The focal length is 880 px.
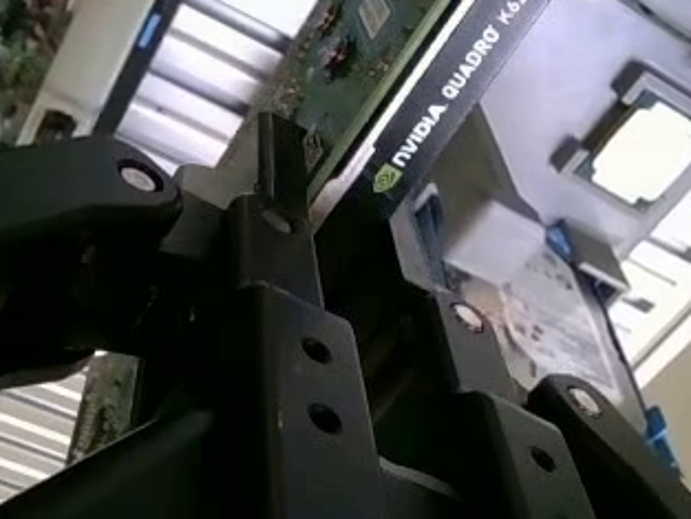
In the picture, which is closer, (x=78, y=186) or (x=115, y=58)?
(x=78, y=186)

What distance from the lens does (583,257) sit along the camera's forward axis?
1.458 feet

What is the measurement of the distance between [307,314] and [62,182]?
3.1 centimetres

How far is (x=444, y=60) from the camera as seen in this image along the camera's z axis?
0.431 ft

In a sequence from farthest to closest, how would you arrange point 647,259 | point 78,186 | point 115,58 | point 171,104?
point 647,259 > point 171,104 > point 115,58 > point 78,186

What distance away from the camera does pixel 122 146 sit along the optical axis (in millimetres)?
109

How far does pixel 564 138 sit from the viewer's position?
43.8 cm

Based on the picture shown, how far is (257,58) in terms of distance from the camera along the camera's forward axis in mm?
411

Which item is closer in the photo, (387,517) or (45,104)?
(387,517)

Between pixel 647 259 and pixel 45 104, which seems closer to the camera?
pixel 45 104

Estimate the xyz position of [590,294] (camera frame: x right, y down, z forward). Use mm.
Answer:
(120, 17, 441)

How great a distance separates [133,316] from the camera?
10.7 cm

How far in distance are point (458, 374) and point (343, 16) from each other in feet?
0.25

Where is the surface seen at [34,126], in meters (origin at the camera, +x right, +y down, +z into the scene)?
(-0.088, -0.037, 0.240)

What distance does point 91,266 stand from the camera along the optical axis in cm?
10.1

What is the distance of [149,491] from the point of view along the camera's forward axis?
7.4cm

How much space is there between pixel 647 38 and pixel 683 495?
346 millimetres

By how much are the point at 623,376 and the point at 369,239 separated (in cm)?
28.8

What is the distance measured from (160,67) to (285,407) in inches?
13.96

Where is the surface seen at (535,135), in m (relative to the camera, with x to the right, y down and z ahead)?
(0.093, -0.061, 0.436)

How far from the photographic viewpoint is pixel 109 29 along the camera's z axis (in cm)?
22.4

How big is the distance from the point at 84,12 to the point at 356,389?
168 millimetres

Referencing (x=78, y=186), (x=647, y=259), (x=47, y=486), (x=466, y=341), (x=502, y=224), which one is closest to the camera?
(x=47, y=486)
